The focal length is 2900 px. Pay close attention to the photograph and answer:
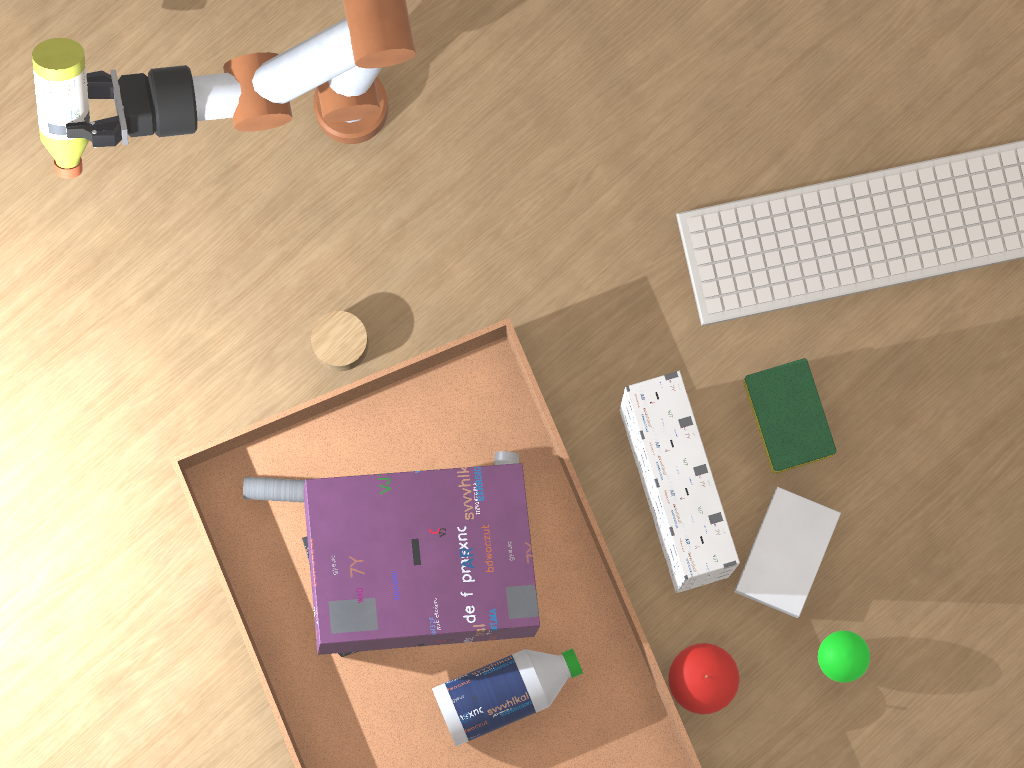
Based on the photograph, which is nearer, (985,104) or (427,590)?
(427,590)

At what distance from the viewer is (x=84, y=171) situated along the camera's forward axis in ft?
10.733

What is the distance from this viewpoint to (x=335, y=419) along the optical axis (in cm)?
322.4

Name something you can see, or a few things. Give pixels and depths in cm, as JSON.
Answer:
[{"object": "ball", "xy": [843, 656], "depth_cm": 312.9}, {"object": "box", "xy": [678, 482], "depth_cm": 304.2}]

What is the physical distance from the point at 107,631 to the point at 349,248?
1.655 ft

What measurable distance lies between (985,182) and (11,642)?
1199 mm

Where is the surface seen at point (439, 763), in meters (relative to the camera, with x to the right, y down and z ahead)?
(-0.079, 0.415, 3.164)

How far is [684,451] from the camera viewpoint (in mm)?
3047

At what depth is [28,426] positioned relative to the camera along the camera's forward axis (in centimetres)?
322.6

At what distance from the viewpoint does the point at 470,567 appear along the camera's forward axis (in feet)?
10.091

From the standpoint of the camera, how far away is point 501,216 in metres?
3.263

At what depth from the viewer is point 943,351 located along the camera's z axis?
323.8 centimetres

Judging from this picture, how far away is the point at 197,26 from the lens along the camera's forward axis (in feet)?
10.819

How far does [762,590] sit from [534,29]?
68.9 centimetres

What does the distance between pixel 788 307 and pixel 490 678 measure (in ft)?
1.762

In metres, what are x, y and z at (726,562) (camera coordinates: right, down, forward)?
(0.224, 0.187, 3.029)
